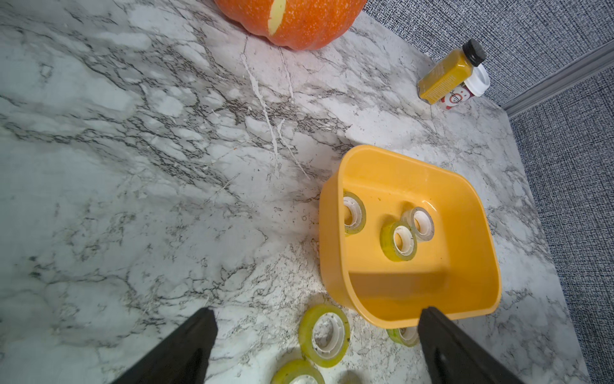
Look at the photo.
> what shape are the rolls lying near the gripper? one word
round
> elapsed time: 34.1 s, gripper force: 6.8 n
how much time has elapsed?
34.1 s have elapsed.
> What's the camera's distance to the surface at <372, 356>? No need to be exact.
23 cm
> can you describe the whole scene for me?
a yellow-orange plastic bin sits on a white and grey marbled surface with a few rolls of tape inside it and more rolls lying next to it. part of an orange pumpkin shows at the top, and a small yellow bottle with a black cap stands near the grey woven-looking backdrop. two dark, blurry gripper fingers poke in at the bottom edge.
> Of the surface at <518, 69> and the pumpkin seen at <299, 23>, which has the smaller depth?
The pumpkin seen at <299, 23>
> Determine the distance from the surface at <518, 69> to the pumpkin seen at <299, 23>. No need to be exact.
63 cm
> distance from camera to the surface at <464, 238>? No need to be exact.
30 cm
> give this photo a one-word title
tapes
